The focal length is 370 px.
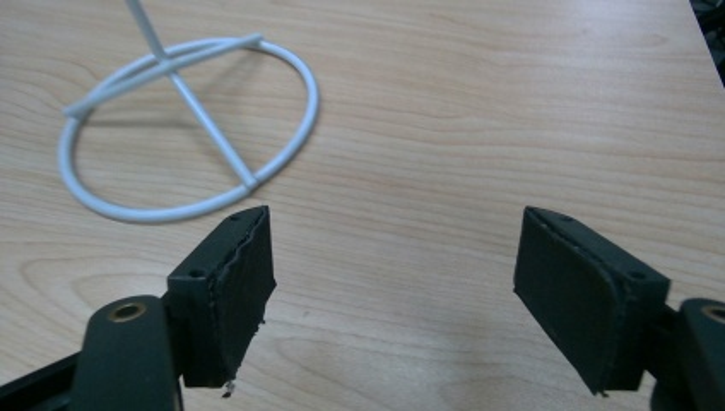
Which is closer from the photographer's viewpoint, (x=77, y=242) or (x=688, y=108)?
(x=77, y=242)

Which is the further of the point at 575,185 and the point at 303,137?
the point at 303,137

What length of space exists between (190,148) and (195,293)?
0.143 m

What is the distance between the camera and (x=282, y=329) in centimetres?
13.4

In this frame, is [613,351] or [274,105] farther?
[274,105]

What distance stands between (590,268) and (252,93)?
191mm

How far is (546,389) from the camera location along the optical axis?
4.62 inches

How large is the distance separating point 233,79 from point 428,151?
124 millimetres

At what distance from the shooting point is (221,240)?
80mm

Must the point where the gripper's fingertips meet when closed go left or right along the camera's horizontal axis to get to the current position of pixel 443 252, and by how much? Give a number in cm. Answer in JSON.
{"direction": "right", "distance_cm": 2.3}

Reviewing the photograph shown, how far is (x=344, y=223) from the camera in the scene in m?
0.157

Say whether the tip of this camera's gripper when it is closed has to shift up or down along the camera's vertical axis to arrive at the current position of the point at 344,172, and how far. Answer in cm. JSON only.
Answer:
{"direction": "up", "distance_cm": 2.2}

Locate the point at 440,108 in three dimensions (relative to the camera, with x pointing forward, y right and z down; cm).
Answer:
(19.3, 4.1, -5.0)

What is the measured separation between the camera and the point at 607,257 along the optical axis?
6.7 cm

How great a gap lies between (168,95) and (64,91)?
6.9 centimetres

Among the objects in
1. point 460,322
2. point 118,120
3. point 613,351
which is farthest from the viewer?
point 118,120

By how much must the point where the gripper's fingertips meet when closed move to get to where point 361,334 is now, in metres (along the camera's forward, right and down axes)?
(0.018, -0.009, 0.039)

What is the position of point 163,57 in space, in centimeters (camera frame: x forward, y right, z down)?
(17.9, -9.6, -7.2)

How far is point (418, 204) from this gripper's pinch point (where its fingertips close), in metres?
0.051

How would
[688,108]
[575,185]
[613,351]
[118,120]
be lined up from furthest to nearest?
1. [118,120]
2. [688,108]
3. [575,185]
4. [613,351]

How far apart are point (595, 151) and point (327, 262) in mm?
133

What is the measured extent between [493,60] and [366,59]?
0.240 ft

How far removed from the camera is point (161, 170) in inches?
7.13

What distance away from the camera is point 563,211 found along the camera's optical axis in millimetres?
155

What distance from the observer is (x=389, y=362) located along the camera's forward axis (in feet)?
0.411

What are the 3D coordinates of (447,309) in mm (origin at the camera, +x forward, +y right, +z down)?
(134, 31, 37)

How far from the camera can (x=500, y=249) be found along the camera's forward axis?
0.479 ft
